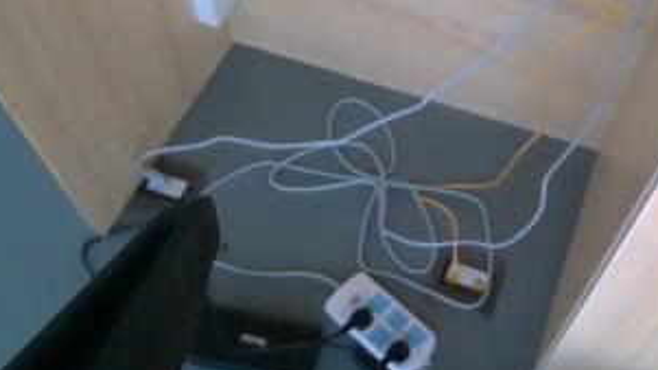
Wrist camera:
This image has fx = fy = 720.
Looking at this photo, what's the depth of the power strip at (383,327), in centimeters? It's 108.0 cm away.
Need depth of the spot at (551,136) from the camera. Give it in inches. It's 48.8 in away.
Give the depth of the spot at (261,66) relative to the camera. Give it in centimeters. Maybe 135.0 cm.
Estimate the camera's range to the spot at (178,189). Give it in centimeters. It's 124.5 cm away.
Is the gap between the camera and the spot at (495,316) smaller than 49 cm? no
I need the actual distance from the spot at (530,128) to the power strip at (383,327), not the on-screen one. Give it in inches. That's roughly 17.7 in.
